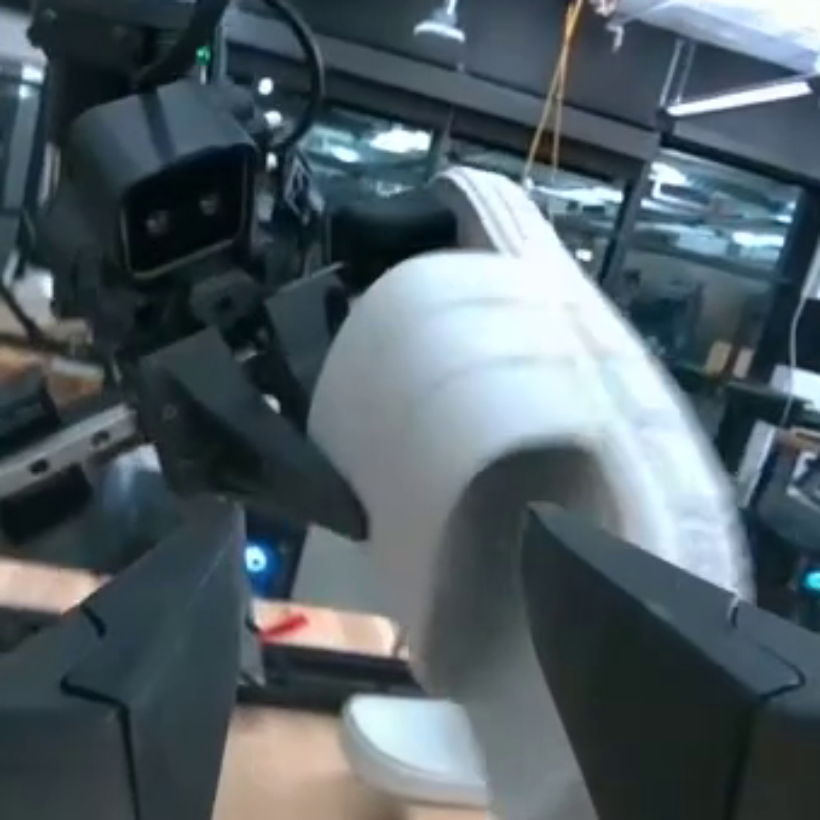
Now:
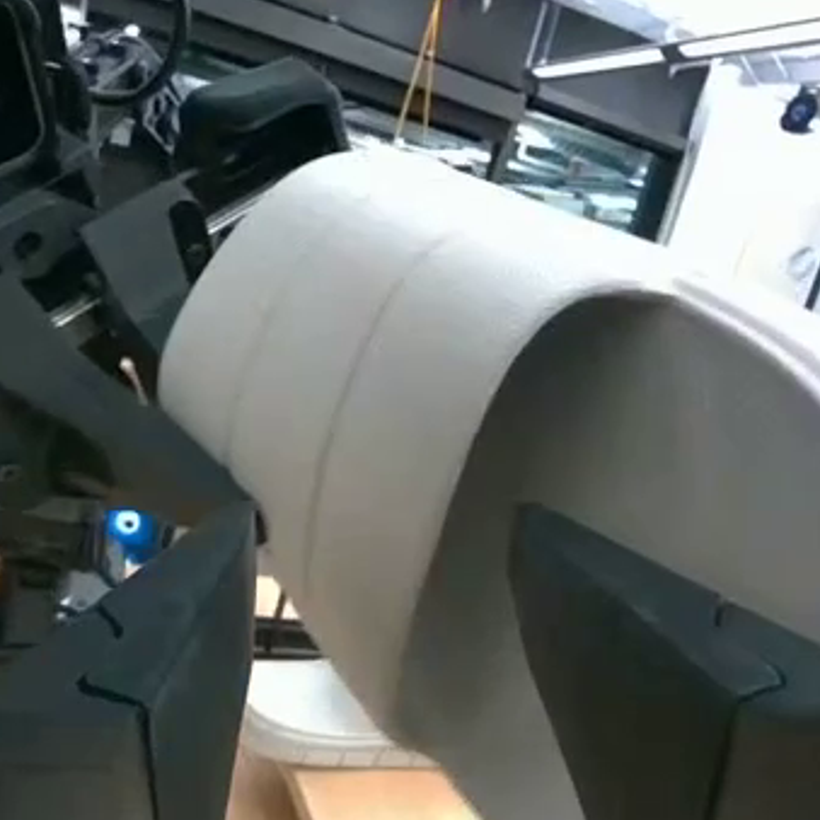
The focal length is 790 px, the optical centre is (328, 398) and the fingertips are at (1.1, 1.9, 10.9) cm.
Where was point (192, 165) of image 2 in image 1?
[339, 259]
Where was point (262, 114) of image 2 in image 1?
[397, 230]
